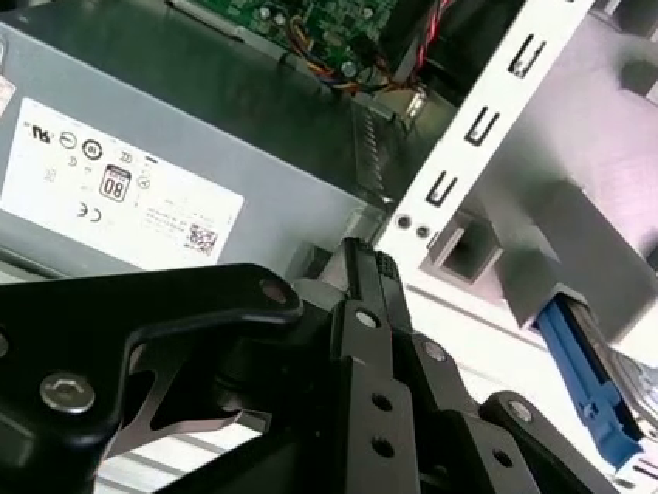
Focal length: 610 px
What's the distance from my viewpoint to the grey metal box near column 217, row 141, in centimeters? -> 20.0 centimeters
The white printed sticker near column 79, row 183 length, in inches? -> 3.0 inches
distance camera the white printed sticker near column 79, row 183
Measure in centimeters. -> 20.9 centimeters
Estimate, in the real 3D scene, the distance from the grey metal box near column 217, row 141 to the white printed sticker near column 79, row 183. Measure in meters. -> 0.051 meters
